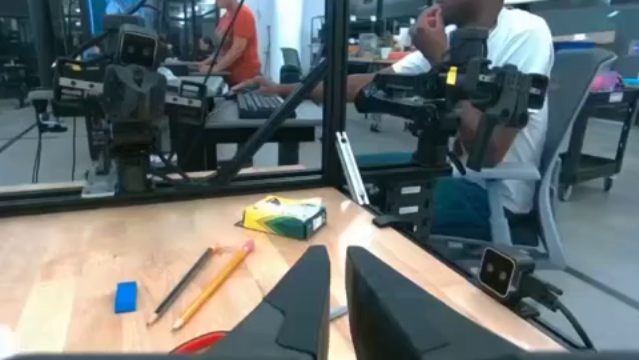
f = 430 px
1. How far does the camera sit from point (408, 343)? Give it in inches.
It's 2.5in away.
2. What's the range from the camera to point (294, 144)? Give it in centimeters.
Around 125.6cm.
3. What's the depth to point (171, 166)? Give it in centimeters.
That's 79.1cm.
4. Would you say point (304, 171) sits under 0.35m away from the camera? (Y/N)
N
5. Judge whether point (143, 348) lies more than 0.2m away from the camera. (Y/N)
Y
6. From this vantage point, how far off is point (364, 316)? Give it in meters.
Looks like 0.085m.
